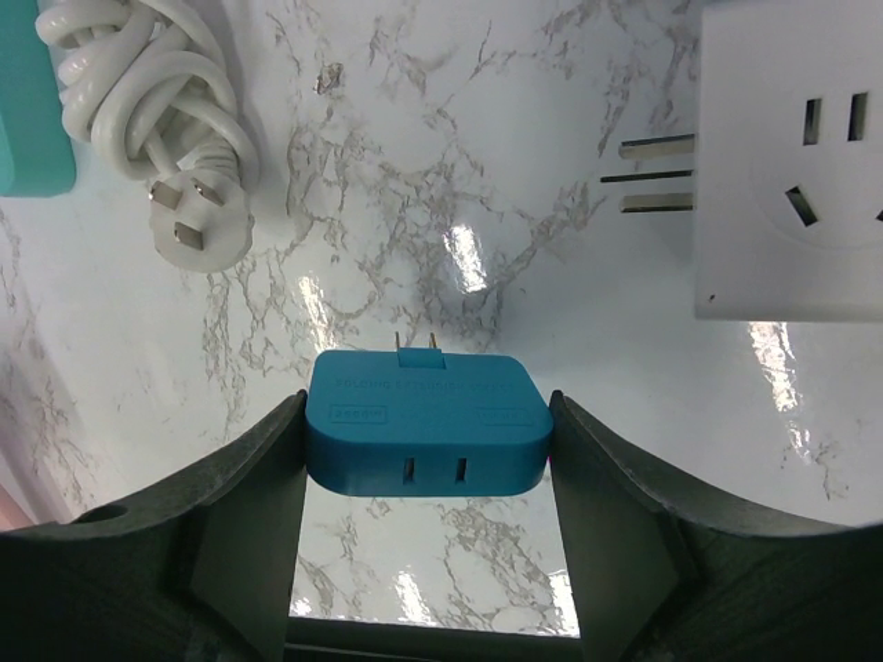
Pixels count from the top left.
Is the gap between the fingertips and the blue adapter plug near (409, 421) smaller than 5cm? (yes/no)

yes

